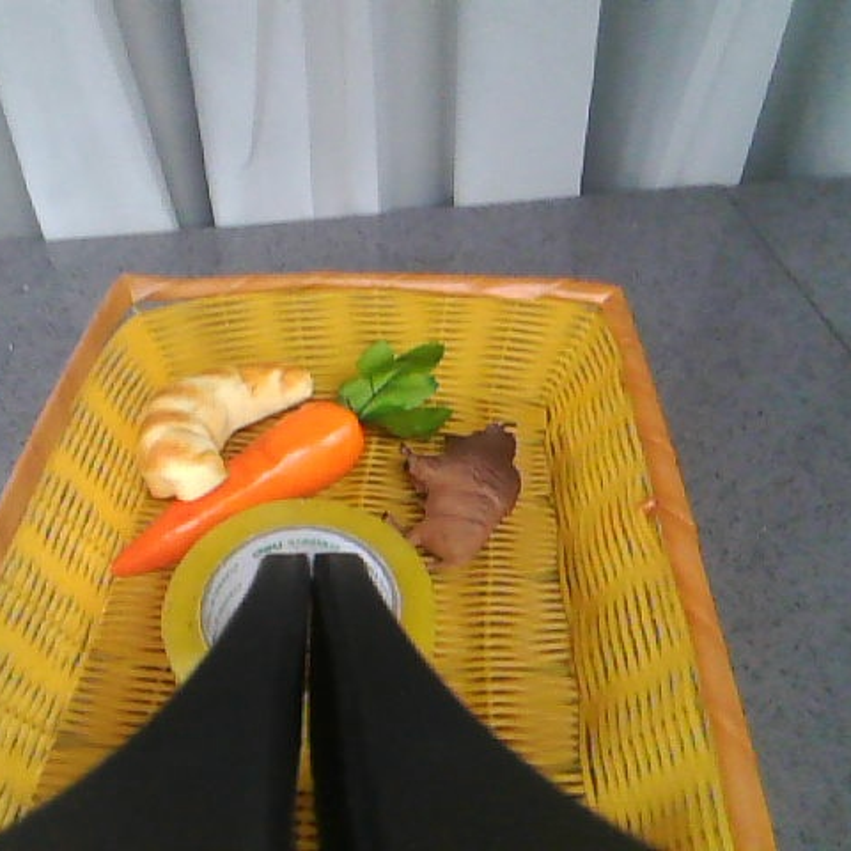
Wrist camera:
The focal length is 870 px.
Say whether the croissant is less than 20 cm from the pincer tips. no
Say whether the orange carrot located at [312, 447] is less than 10 cm from the pincer tips. no
Say whether the yellow basket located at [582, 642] is less than 70 cm from the pincer tips. yes
Say whether the yellow tape is less than 50 cm from the pincer tips. yes
